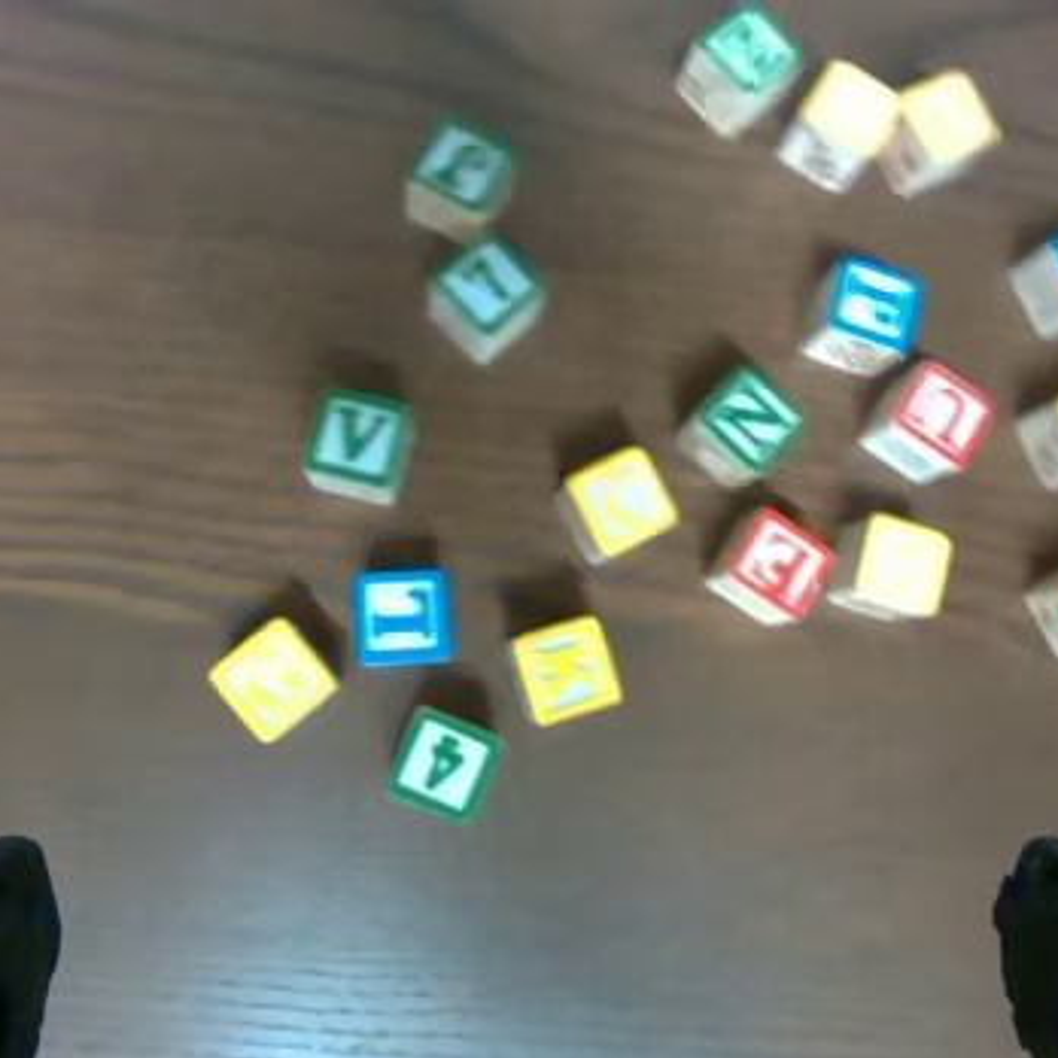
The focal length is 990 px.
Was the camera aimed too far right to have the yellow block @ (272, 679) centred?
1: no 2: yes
2
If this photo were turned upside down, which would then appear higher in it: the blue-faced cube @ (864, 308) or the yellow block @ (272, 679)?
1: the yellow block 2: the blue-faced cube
1
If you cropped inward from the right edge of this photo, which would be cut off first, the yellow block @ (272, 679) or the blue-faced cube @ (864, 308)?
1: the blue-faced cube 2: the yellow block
1
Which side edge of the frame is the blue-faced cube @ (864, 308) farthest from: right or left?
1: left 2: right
1
